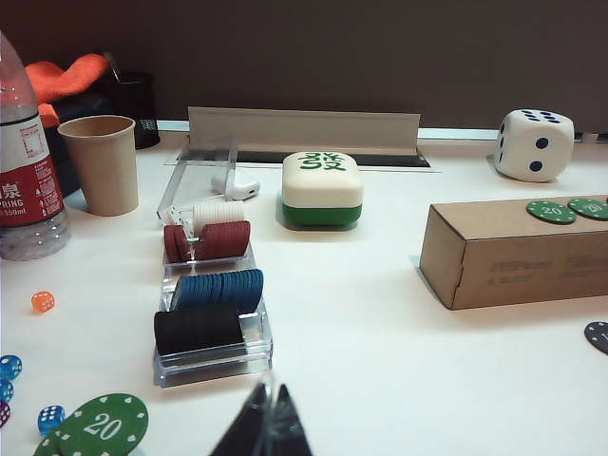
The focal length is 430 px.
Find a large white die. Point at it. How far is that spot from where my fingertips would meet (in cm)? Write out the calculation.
Where the fingertips would meet: pixel (269, 402), depth ≈ 9.5 cm
Large white die: pixel (534, 142), depth ≈ 57.4 cm
Ahead = object depth - fingertip depth = 57.4 - 9.5 = 47.9 cm
Right of the fingertips ≈ 30.3 cm
Down from the fingertips ≈ -15.2 cm
Straight-line distance = √(ahead² + right² + down²) = √(47.9² + 30.3² + (-15.2)²) = 58.7 cm
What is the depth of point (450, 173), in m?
0.620
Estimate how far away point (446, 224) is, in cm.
35.1
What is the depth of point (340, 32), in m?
0.654
